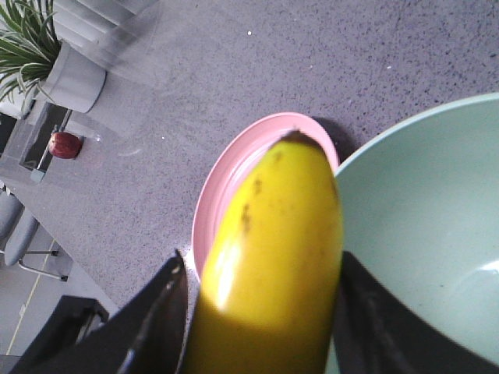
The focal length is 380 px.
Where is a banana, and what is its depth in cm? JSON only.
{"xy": [262, 319], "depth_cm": 8.1}
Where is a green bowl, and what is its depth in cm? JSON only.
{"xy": [419, 187], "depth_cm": 21.5}
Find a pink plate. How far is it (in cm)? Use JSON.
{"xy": [245, 151], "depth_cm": 42.7}
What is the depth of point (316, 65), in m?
0.421
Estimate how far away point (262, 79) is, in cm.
49.3
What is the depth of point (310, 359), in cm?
8.3
